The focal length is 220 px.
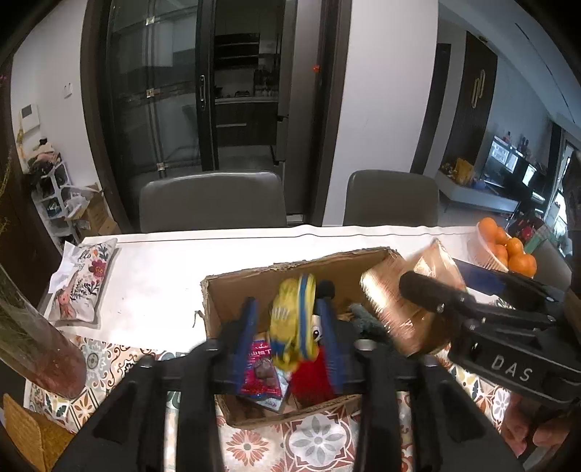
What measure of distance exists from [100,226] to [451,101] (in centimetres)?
364.7

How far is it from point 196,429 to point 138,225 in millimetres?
1950

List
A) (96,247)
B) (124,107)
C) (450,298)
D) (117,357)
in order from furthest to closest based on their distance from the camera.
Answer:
(124,107), (96,247), (117,357), (450,298)

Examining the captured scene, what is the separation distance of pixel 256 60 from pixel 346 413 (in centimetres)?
368.3

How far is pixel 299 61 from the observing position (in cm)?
102.4

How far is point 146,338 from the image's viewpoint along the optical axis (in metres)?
0.298

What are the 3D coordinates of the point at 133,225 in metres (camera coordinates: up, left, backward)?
(0.178, 1.288, -1.537)

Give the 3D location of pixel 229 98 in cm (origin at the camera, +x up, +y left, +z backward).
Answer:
(200.8, 79.5, -247.4)

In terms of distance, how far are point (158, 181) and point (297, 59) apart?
119.0cm

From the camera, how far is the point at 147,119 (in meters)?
1.019

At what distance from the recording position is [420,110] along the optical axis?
104.6 centimetres

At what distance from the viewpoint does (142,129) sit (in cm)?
105.5

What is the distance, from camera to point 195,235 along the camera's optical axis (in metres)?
0.494

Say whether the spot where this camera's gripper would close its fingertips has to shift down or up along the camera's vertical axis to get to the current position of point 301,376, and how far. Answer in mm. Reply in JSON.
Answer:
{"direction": "down", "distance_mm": 124}

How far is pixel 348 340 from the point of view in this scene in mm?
82

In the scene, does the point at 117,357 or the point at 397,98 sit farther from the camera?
the point at 397,98

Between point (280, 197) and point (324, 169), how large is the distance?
35.97 inches

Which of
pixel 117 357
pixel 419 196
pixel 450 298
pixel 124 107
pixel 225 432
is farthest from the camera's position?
pixel 124 107

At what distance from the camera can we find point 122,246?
1.477ft

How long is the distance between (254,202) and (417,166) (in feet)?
9.820

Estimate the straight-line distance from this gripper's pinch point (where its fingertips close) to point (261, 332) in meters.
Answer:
0.205

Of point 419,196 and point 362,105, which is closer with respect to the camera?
point 419,196

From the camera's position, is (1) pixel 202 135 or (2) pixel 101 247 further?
(1) pixel 202 135

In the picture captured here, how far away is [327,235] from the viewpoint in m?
0.522

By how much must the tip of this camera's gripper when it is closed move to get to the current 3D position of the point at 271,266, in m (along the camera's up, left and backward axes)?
(0.014, 0.017, -0.105)

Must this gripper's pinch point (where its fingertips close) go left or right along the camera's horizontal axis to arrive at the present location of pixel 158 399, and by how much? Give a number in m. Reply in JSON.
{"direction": "left", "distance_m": 0.042}

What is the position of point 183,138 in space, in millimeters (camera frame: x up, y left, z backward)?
(682, 653, -1170)
